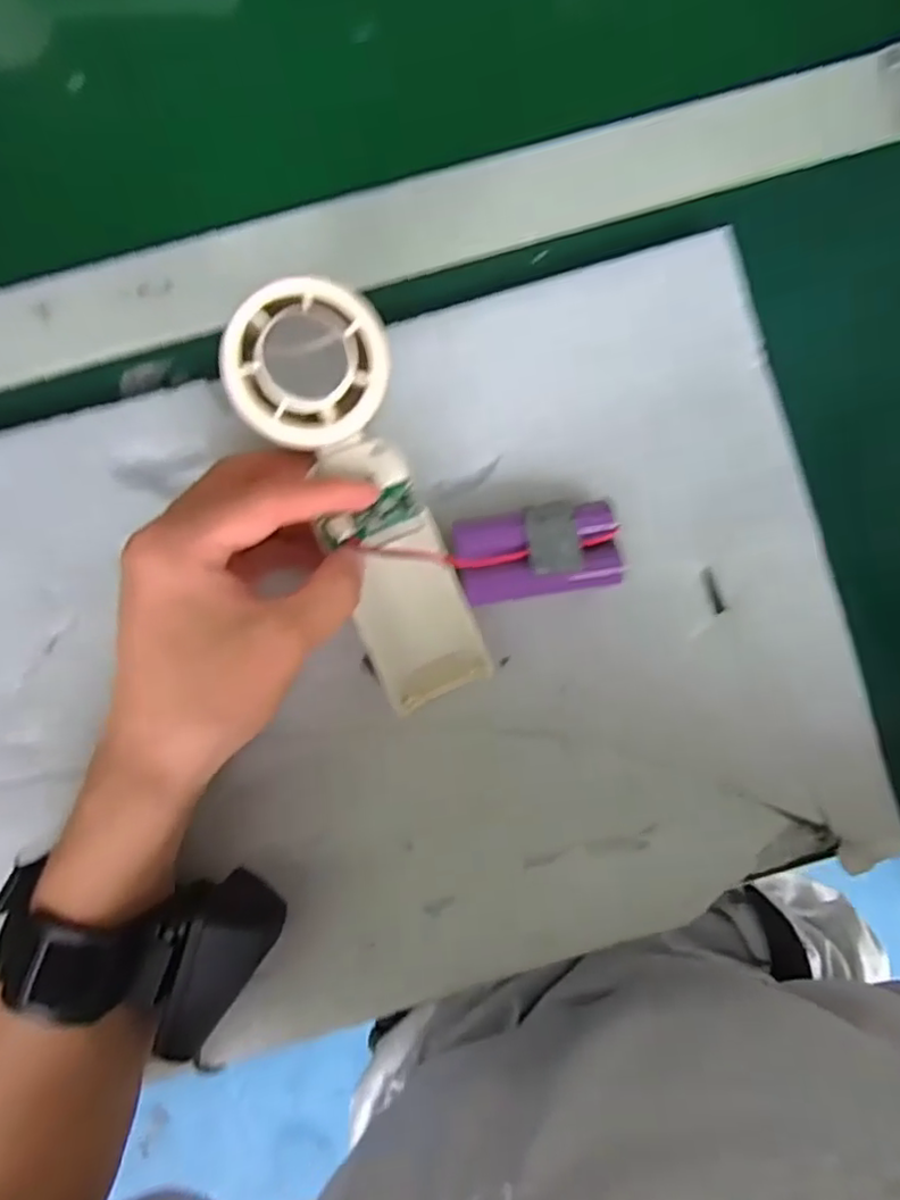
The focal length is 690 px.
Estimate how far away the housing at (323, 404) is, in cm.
26.6
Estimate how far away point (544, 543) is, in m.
0.271
